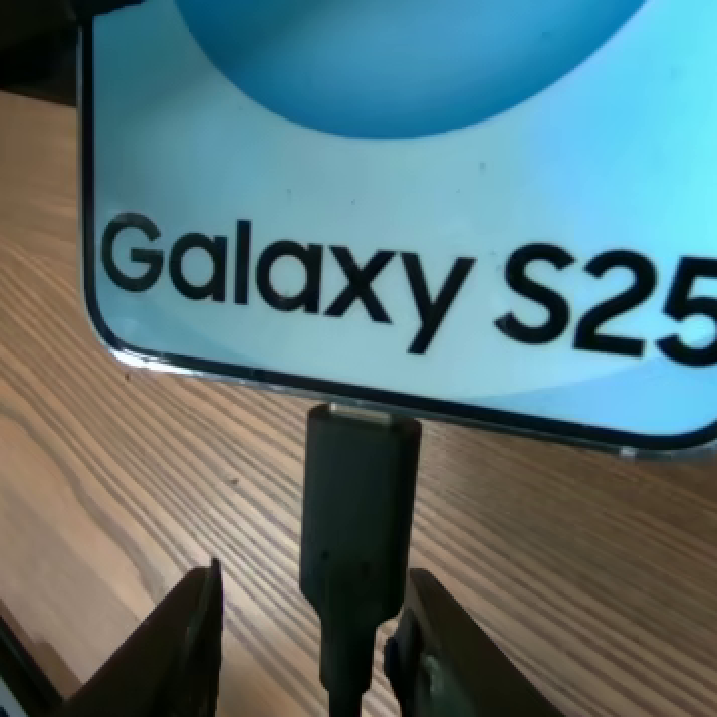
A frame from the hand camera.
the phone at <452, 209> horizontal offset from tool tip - 0.5 in to the right.
